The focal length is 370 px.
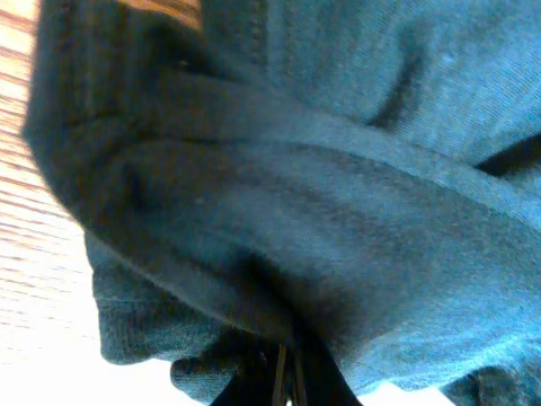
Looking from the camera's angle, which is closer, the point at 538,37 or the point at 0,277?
the point at 538,37

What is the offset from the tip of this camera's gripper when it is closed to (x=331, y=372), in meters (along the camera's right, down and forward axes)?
(0.006, -0.004, -0.032)

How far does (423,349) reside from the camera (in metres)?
0.107

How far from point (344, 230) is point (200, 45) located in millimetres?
56

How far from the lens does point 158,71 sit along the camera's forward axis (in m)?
0.083

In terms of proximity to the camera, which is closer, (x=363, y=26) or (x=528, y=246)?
(x=363, y=26)

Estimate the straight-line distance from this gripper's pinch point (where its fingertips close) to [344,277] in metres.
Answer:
0.021

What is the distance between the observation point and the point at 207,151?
3.49 inches

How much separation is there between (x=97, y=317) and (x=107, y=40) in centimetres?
7.7

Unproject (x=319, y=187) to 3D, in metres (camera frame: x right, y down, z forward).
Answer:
(0.013, -0.004, 0.093)

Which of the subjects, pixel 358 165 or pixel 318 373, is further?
pixel 358 165

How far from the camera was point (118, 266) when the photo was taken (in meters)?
0.102

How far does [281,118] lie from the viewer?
8.6 cm

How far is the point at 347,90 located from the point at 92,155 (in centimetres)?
6.2

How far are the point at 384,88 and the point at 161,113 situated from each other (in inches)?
2.07

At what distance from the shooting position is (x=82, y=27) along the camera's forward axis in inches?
3.06

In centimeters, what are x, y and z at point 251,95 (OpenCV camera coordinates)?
(-0.4, -2.5, 8.4)

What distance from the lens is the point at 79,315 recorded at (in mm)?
111

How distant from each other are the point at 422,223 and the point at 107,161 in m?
0.081

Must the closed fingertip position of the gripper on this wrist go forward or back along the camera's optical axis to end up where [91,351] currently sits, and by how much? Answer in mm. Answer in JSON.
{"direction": "forward", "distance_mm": 22}

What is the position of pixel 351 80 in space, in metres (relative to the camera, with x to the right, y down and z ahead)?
(0.019, -0.029, 0.085)

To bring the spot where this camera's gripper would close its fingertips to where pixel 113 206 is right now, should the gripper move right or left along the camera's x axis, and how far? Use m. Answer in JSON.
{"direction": "left", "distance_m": 0.043}

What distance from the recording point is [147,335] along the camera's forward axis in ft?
0.350

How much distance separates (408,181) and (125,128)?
0.072 m

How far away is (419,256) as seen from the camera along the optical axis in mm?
97
